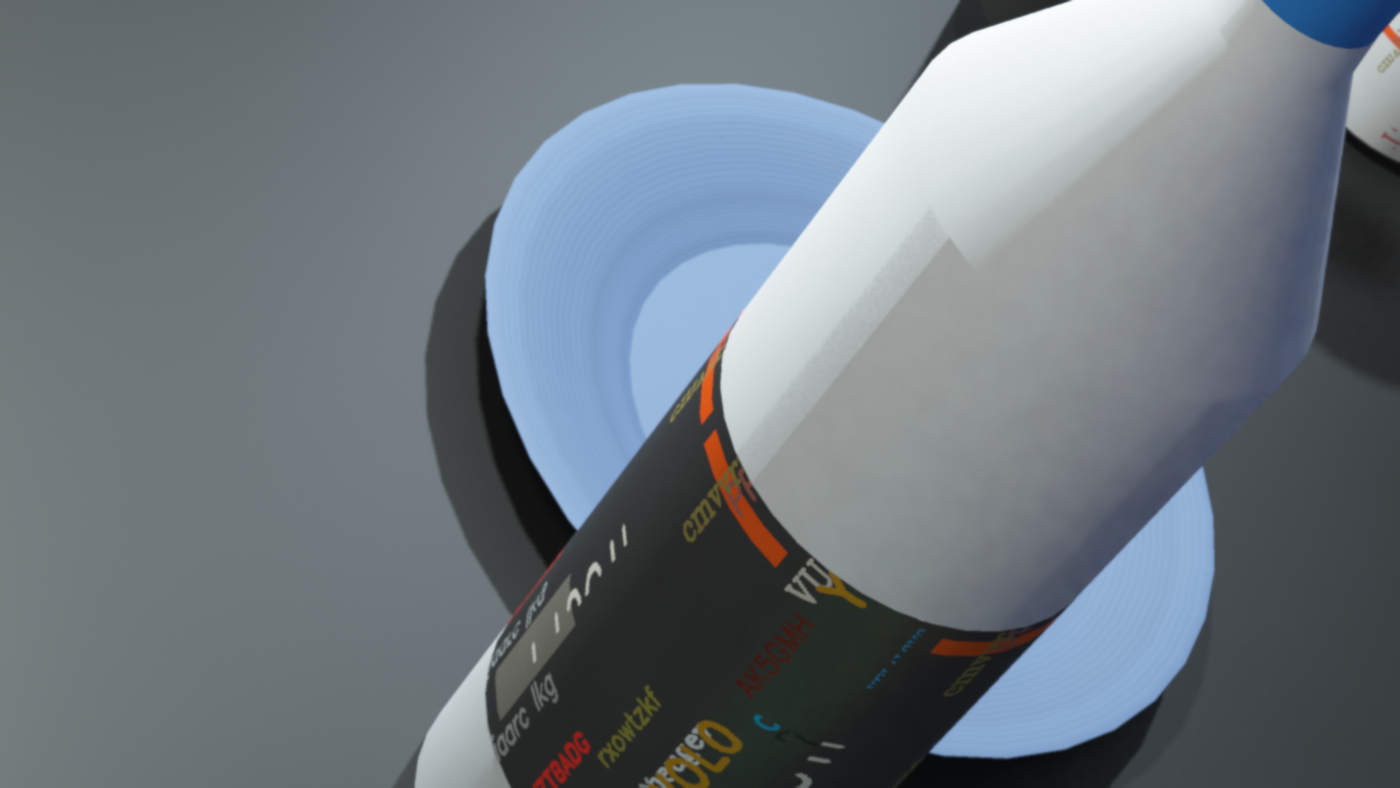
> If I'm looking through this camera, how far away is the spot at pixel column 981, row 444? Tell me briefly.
The depth is 62.6 cm.
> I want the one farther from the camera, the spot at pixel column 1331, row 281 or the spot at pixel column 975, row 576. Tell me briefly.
The spot at pixel column 1331, row 281, I'd say.
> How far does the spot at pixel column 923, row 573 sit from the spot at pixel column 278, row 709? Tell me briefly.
Looks like 18.9 cm.
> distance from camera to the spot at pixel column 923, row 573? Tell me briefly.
Roughly 65.2 cm.
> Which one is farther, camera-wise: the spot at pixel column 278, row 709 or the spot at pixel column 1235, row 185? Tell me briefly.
My answer is the spot at pixel column 278, row 709.
